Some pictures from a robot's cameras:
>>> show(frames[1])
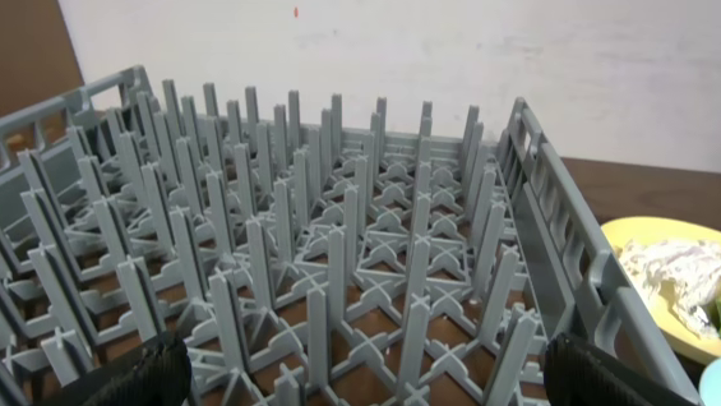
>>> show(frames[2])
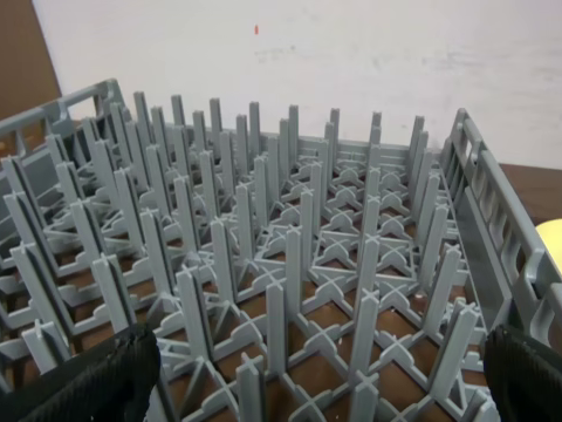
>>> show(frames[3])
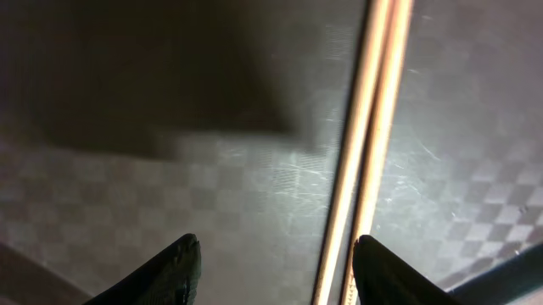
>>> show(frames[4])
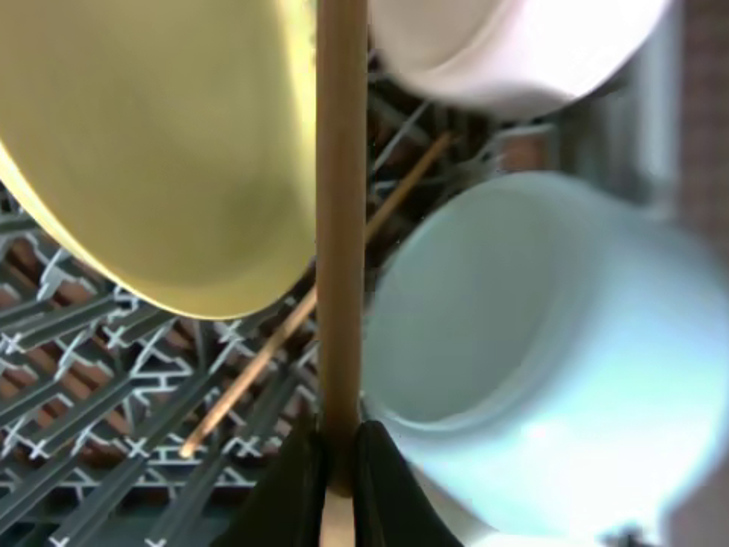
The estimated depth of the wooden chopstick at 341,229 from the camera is 0.08 m.
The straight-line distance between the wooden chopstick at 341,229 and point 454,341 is 0.08 m.
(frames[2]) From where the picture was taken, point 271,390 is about 0.25 m away.
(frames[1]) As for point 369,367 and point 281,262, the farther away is point 281,262.
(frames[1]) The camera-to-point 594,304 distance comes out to 0.24 m.
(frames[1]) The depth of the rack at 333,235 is 0.26 m.
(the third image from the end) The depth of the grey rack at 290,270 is 0.27 m.
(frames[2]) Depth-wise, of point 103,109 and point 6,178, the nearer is point 6,178.
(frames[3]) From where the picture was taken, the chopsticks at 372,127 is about 0.12 m away.
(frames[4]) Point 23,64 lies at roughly 0.10 m from the camera.
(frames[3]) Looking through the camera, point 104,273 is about 0.14 m away.
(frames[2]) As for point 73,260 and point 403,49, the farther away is point 403,49.
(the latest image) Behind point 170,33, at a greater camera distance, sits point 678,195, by 0.10 m.
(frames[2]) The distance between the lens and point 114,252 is 0.36 m.
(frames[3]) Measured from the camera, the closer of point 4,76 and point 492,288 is point 4,76.
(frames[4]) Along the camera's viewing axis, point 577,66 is 0.17 m out.
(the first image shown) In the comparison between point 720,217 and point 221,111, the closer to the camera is point 720,217.
